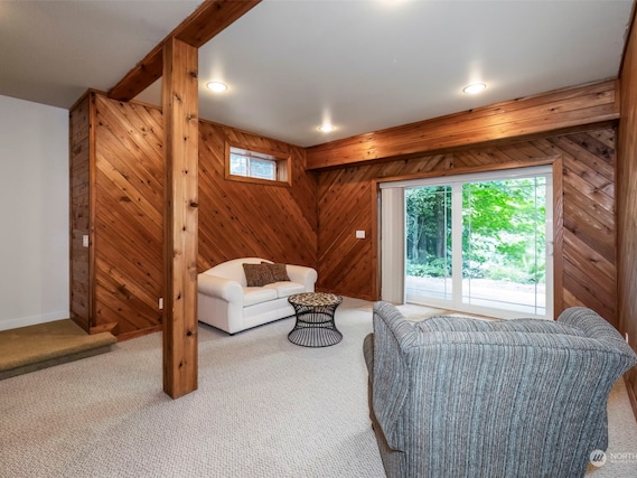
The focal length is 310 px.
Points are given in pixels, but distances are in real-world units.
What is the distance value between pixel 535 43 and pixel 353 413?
3.03 meters

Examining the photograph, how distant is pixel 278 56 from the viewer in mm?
2575

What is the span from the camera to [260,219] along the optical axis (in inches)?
192

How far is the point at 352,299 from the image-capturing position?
17.4 feet

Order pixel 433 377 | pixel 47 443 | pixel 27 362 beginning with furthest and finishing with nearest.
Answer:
pixel 27 362, pixel 47 443, pixel 433 377

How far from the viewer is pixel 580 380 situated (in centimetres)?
102

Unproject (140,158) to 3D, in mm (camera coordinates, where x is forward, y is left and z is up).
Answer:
(3497, 2010, 907)

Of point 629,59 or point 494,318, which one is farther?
point 494,318

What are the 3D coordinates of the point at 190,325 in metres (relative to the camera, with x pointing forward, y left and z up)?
(2.26, 0.93, -0.63)

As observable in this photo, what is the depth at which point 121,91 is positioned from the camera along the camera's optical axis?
3051 mm

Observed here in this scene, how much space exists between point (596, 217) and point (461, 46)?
2304 millimetres

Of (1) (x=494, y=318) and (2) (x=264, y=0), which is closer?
(2) (x=264, y=0)

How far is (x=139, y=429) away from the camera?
1.90 m

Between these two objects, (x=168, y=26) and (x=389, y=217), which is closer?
(x=168, y=26)

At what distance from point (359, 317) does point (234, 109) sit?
3.10 m

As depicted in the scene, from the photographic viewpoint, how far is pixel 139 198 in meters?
3.50

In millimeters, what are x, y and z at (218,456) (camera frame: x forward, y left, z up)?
(1688, 542, -1180)

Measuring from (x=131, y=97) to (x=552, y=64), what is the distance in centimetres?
399

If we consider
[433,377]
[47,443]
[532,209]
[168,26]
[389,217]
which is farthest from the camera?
[389,217]

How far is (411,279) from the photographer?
5004 mm

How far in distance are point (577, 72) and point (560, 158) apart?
944 mm

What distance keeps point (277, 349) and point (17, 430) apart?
190cm

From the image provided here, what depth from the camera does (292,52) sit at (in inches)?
98.9
